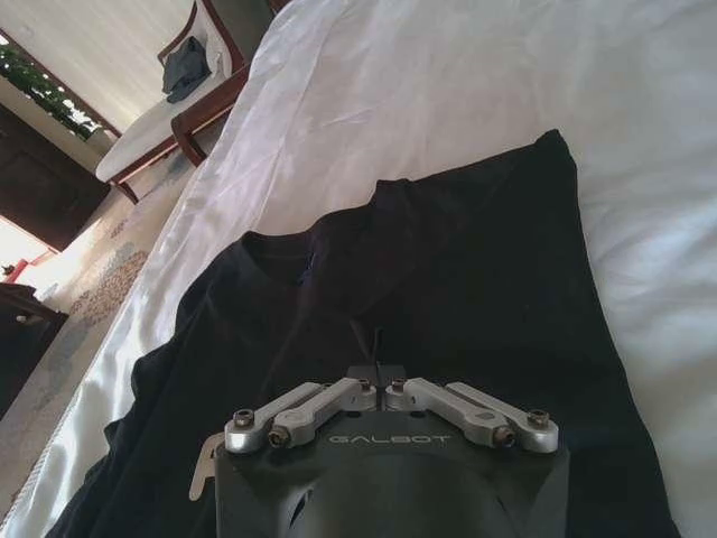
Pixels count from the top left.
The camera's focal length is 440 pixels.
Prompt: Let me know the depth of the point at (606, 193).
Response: I'd say 277 millimeters.

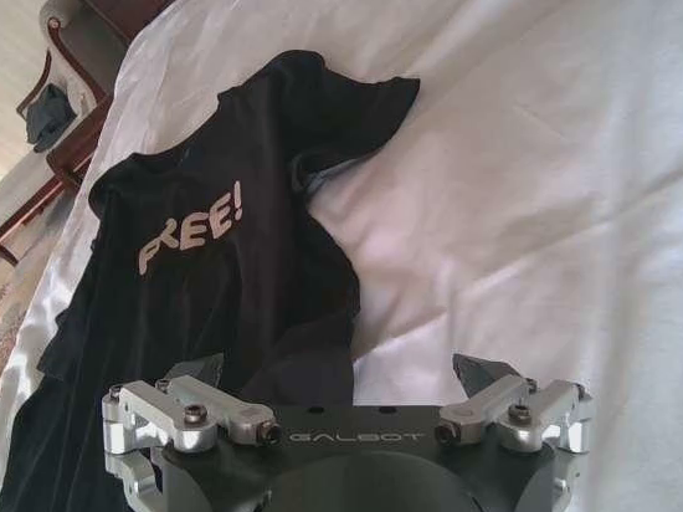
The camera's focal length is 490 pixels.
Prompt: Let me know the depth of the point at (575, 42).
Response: I'd say 346 millimeters.

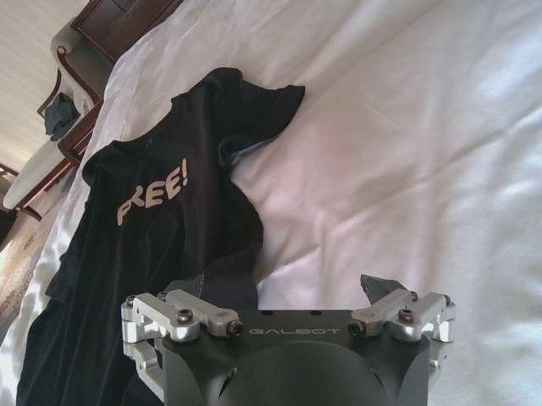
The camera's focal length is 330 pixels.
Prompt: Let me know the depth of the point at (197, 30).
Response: I'd say 924 millimeters.

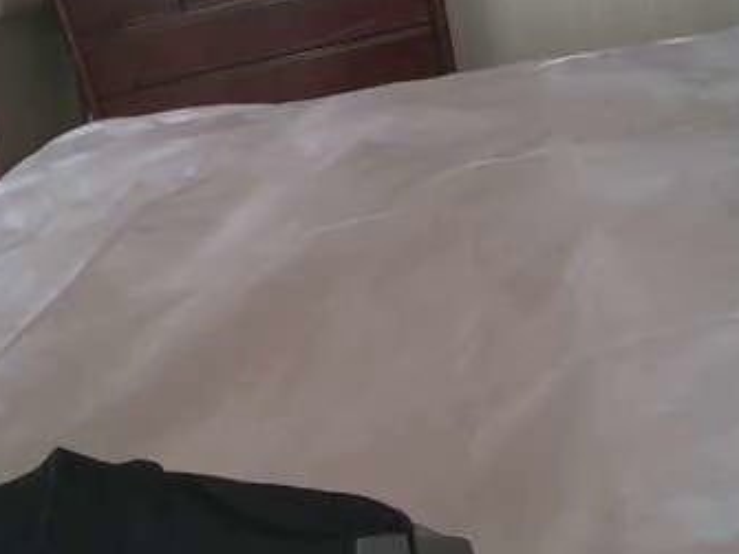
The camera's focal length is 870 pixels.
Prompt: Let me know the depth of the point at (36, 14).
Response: I'd say 2722 millimeters.

